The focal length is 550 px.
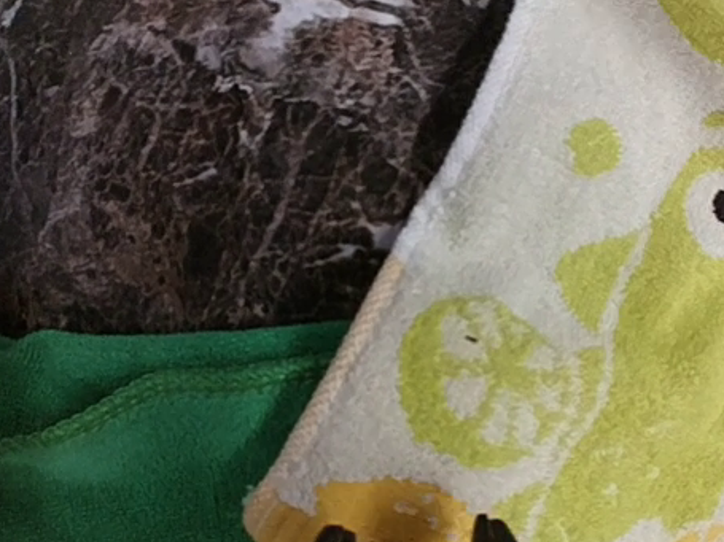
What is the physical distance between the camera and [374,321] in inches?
4.15

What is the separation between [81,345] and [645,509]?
152 mm

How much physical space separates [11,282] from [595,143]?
0.15 metres

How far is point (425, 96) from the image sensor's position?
119 mm

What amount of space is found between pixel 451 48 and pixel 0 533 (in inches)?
6.21

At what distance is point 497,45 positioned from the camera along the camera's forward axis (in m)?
0.12

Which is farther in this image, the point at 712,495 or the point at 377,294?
the point at 712,495

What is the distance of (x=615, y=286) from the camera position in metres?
0.12

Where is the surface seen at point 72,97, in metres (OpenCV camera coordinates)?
(-0.074, -0.043, 0.120)

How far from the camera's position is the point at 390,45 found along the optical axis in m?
0.12

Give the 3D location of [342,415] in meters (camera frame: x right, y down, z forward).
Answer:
(-0.004, 0.027, 0.100)

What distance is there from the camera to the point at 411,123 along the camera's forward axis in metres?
0.12

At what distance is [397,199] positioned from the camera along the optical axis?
4.83 inches

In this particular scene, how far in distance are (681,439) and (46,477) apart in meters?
0.16

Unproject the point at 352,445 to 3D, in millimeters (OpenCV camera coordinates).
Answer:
(-2, 33, 101)

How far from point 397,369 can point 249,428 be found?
37 mm

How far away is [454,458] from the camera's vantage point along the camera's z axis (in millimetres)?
105

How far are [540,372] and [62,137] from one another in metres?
0.13

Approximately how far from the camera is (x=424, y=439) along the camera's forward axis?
0.340ft
